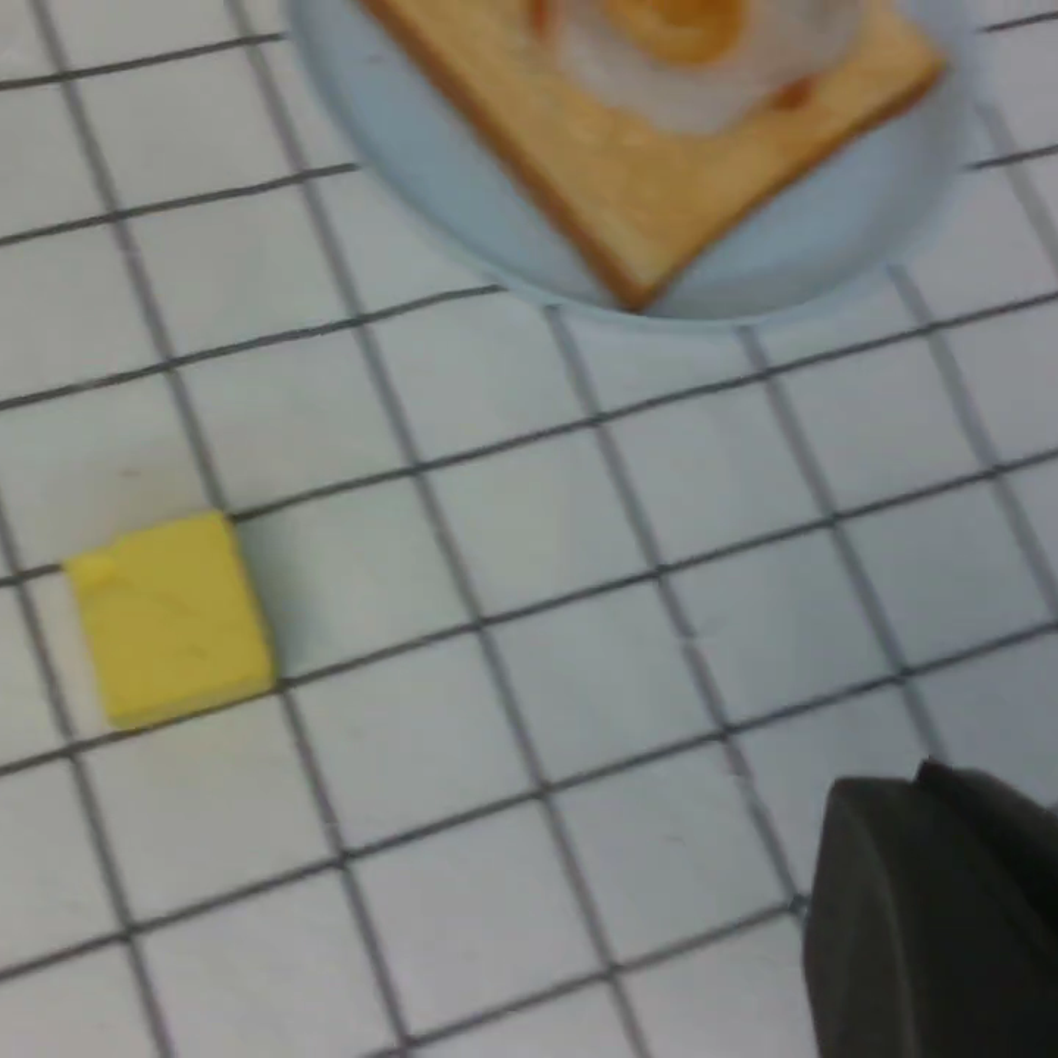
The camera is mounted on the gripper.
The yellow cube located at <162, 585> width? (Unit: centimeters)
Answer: 3.5 centimeters.
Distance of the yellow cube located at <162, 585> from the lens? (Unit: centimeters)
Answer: 27.2 centimeters.
